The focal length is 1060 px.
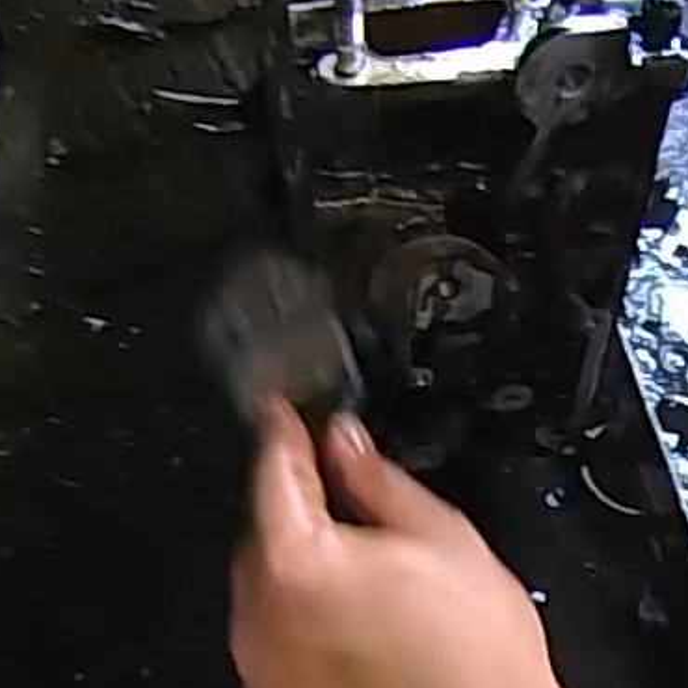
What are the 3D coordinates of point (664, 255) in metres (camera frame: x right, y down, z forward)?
(0.195, -0.053, 0.646)

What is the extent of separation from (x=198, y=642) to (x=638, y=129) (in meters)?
0.305

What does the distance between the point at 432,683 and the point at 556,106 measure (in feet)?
0.596

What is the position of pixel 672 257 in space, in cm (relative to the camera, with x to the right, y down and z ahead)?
(19.9, -5.2, 64.6)

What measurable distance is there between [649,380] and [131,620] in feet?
1.015

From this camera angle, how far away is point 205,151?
2.298ft

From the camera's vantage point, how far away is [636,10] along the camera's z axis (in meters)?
0.332

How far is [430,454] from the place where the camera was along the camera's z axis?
46.7cm

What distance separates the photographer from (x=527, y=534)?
529 mm

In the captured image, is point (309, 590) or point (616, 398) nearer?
point (309, 590)

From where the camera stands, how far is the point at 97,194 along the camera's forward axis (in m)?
0.681

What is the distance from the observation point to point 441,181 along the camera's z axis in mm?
374

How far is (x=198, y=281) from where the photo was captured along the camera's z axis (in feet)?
2.076

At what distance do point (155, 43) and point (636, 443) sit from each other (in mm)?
444

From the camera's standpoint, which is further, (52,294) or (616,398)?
(52,294)

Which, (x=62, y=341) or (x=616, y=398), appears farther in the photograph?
(x=62, y=341)

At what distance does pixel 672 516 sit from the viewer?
1.664 feet

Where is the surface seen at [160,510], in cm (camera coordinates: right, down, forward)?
(-9.3, 8.5, 53.5)

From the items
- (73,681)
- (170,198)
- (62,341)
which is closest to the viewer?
(73,681)

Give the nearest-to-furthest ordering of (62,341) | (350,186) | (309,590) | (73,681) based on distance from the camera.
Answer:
1. (309,590)
2. (350,186)
3. (73,681)
4. (62,341)

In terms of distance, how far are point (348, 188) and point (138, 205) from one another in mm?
333

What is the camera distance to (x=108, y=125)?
2.350ft

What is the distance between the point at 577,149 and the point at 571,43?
0.140ft
